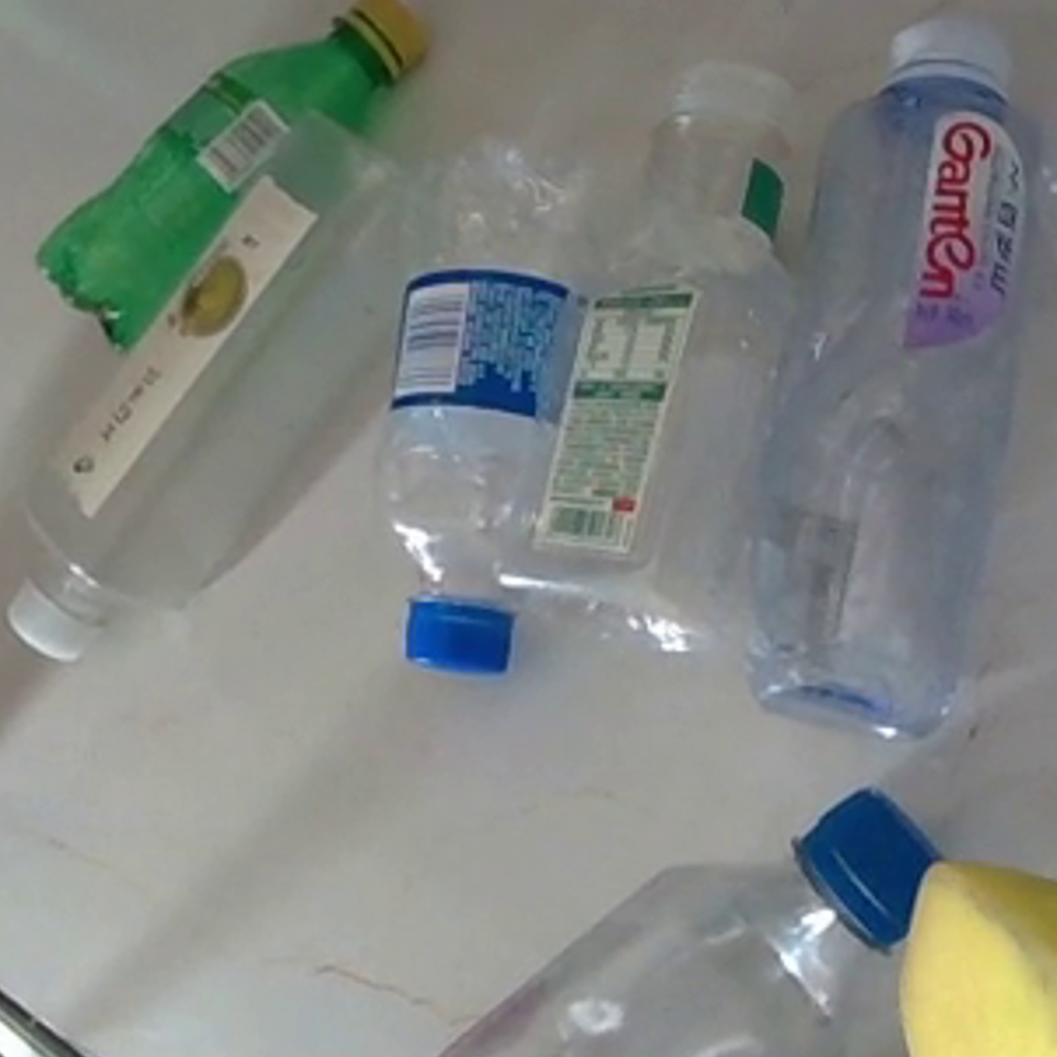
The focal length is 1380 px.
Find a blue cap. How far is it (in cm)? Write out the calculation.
Pixel: (869, 855)
Edge pixels: (837, 904), (916, 824)
Span in the image = √((916 − 837)² + (904 − 824)²) = 112 px
True span ≈ 2.5 cm
Depth = focal length × true span ÷ span in the image = 1380 × 2.5 ÷ 112 = 30.8 cm
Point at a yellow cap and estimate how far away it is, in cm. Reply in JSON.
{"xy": [379, 15], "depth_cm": 49.9}
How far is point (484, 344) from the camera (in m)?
0.389
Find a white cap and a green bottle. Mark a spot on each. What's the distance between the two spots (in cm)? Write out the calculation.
White cap: at (946, 47), depth ≈ 35.2 cm
Green bottle: at (131, 243), depth ≈ 48.1 cm
Difference across the image ≈ 23.4 cm
Depth difference = 48.1 − 35.2 = 12.9 cm
Distance = √(difference across the image² + depth difference²) = √(23.4² + 12.9²) = 26.7 cm
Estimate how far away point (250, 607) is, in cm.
47.4
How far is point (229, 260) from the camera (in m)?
0.452
